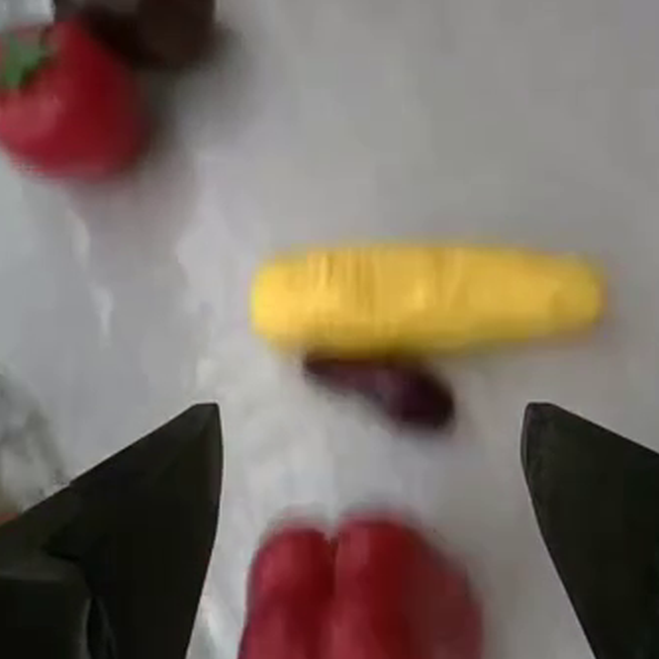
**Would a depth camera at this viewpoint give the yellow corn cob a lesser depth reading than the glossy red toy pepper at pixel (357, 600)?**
No

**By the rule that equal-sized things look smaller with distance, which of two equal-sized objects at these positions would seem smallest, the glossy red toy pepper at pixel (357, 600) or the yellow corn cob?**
The yellow corn cob

